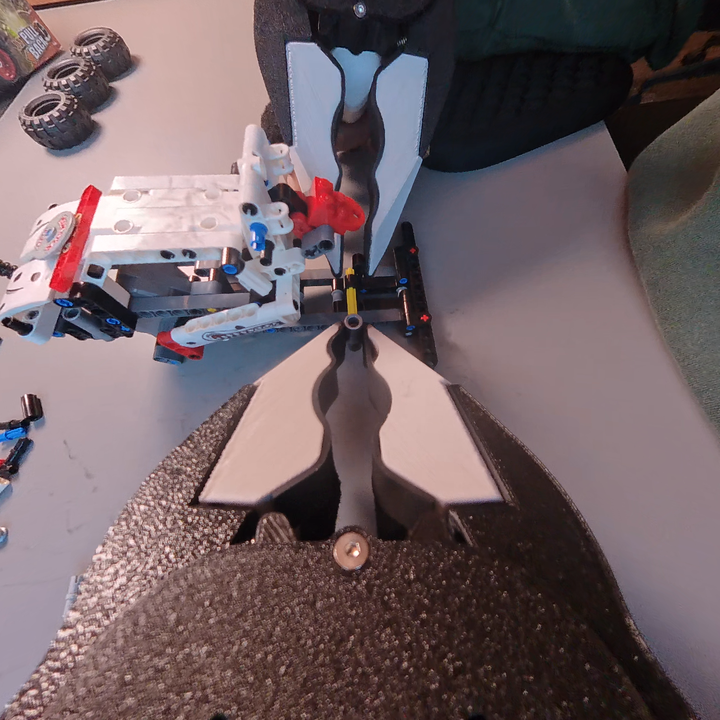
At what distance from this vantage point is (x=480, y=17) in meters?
0.21

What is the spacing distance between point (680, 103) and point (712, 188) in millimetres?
185

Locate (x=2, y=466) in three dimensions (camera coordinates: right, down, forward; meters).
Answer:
(-0.203, 0.060, 0.171)

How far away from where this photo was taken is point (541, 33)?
0.724 ft

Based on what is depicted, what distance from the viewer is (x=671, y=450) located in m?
0.14

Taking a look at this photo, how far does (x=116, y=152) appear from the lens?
282mm

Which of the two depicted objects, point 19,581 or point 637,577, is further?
point 19,581

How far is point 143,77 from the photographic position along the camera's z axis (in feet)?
1.08

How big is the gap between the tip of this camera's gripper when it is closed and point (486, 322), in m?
0.08

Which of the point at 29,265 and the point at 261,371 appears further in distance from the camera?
the point at 261,371

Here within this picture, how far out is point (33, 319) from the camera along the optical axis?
0.12m

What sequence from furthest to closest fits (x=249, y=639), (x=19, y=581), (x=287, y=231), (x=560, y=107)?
1. (x=560, y=107)
2. (x=19, y=581)
3. (x=287, y=231)
4. (x=249, y=639)

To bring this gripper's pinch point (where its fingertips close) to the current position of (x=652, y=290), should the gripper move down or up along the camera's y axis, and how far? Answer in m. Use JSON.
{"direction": "up", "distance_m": 0.025}

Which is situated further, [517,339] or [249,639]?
[517,339]

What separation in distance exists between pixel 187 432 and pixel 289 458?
13.0 cm

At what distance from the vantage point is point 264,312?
5.25 inches

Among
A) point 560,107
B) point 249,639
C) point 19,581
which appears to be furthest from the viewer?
point 560,107

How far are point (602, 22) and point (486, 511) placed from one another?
1.118 feet

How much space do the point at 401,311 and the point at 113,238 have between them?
0.439 ft

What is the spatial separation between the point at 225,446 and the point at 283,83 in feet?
0.53

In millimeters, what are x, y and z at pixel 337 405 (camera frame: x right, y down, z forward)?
(-13, 25, 170)

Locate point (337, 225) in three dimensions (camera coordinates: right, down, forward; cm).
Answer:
(-0.9, -5.7, 12.9)

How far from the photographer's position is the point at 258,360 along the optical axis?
0.19m

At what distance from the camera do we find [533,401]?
0.16m

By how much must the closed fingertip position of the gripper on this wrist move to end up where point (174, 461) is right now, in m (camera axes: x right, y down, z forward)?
(-0.045, 0.039, -0.079)

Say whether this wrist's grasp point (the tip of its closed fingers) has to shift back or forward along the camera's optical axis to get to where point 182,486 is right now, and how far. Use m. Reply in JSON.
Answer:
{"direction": "back", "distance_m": 0.086}

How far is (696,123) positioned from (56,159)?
0.49 metres
